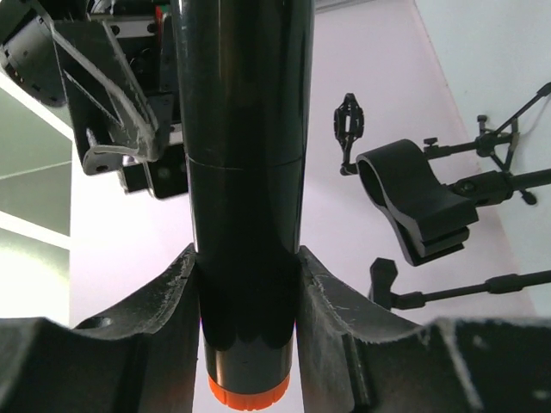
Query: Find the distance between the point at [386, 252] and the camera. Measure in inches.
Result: Its depth is about 30.7 in.
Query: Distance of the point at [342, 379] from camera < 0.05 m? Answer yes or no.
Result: no
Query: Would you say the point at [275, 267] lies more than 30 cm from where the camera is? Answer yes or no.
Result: no
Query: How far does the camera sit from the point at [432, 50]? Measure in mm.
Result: Roughly 906 mm from the viewpoint.
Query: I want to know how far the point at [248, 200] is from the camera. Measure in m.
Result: It's roughly 0.098 m from the lens.
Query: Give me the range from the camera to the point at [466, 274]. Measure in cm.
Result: Approximately 75.2 cm.
